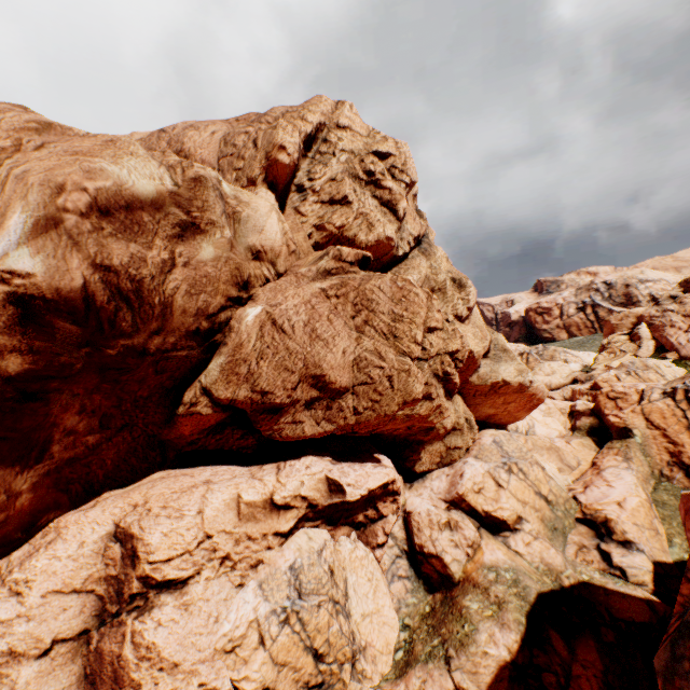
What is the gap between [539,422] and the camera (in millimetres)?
29891

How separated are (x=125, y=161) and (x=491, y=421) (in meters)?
25.8

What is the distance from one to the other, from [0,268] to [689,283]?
2202 inches

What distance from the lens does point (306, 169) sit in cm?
2178

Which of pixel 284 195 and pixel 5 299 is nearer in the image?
pixel 5 299

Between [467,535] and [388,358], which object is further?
[467,535]

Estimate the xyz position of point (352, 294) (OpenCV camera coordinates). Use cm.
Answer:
(35, -253, 1742)

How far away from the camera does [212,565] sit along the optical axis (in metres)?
13.2

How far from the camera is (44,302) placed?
365 inches

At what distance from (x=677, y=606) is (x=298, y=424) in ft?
43.2

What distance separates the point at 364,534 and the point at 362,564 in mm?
1526

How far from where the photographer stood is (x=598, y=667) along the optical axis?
43.0 feet

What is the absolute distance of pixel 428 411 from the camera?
63.8 ft

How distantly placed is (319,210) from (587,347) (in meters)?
78.7

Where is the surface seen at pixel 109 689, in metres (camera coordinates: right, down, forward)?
(-7.40, 10.82, 10.84)

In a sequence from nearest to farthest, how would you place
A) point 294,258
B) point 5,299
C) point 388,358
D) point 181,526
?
point 5,299 → point 181,526 → point 388,358 → point 294,258

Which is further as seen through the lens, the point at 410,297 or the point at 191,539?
the point at 410,297

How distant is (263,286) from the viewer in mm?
17875

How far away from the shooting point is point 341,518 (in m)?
17.8

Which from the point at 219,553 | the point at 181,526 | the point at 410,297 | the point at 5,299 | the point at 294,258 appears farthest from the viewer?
the point at 294,258

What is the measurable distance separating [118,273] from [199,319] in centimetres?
380

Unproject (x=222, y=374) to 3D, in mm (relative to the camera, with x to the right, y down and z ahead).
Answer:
(-5295, 1283, 14930)

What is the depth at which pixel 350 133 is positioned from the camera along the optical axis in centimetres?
2294
